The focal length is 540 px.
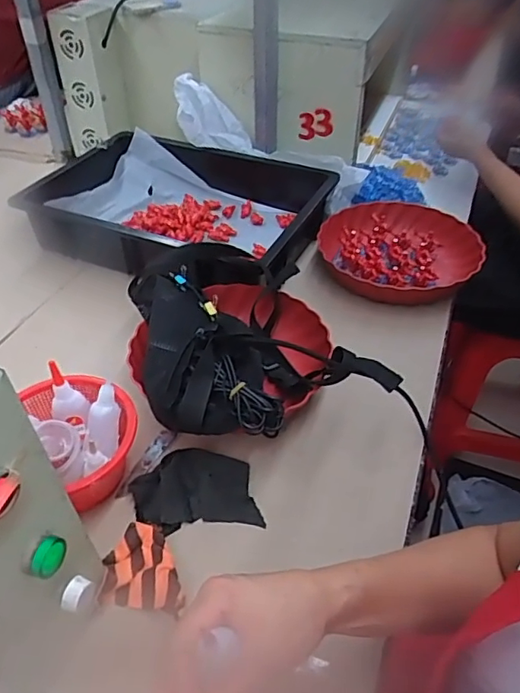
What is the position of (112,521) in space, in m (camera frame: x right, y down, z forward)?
(-0.147, 0.175, 0.538)

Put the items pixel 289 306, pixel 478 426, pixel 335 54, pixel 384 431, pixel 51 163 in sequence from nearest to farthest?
pixel 384 431 → pixel 289 306 → pixel 335 54 → pixel 51 163 → pixel 478 426

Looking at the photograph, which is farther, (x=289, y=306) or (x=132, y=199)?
(x=132, y=199)

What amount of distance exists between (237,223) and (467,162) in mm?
497

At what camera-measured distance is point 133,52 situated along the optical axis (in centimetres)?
101.1

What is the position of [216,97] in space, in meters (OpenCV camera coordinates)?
(-0.075, -0.426, 0.924)

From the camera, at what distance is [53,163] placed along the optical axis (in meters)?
1.127

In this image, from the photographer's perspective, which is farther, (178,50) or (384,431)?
(178,50)

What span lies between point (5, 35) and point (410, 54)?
957 mm

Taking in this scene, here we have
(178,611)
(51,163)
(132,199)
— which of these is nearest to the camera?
(178,611)

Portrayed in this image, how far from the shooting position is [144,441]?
23.90 inches

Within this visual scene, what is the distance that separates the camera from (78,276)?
845mm

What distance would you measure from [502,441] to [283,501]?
0.920 m

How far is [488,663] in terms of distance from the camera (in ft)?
1.001

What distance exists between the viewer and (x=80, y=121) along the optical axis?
3.545 feet

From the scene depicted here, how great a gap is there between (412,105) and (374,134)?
0.916 ft

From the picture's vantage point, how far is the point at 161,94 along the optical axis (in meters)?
1.049

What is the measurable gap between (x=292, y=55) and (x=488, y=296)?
1.830 feet

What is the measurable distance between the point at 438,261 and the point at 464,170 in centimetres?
33.6

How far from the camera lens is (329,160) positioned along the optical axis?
0.870 metres

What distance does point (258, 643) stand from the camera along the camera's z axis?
0.307m

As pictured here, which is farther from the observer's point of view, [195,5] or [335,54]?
[195,5]

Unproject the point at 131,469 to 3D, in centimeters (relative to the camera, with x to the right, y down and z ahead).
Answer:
(-14.0, 13.4, 58.8)
